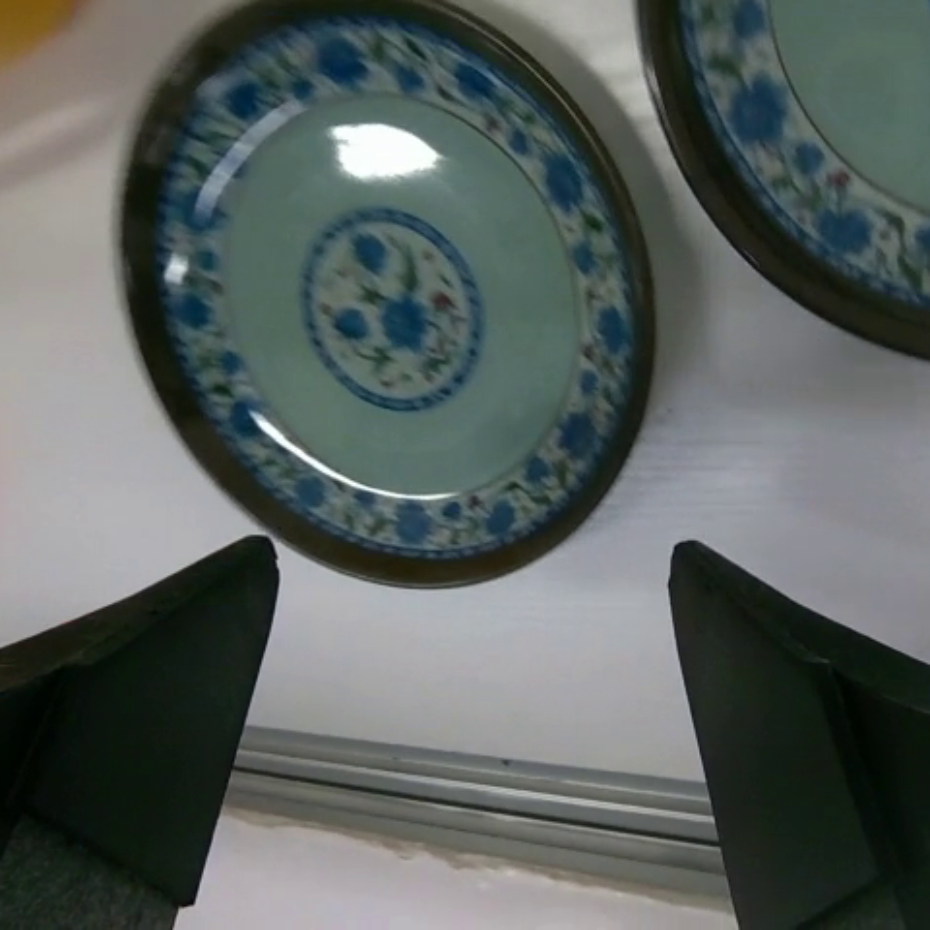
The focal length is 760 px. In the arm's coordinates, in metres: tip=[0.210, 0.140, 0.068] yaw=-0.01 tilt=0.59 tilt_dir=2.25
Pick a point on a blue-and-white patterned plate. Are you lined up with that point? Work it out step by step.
Blue-and-white patterned plate: at (390, 279)
Spot straight below the gripper: (559, 455)
Offset right in the image ≈ -0.048 m
Offset up in the image ≈ 0.040 m
Image right, in the arm's axes = (cos(yaw), sin(yaw)) = (cos(-0.01), sin(-0.01)) = (1.000, -0.010)
Image up, in the arm's axes = (-sin(yaw), cos(yaw)) = (0.010, 1.000)
Move = offset right · image right + offset up · image up = -0.048 · (1.000, -0.010) + 0.040 · (0.010, 1.000) = (-0.048, 0.040) m
Goal = tip + move = (0.210, 0.140) + (-0.048, 0.040) = (0.162, 0.180) m
Length of the move = √((-0.048)² + 0.040²) = 0.062 m
Lined up (within 0.02 m)? 0.062 ≥ 0.02, so no
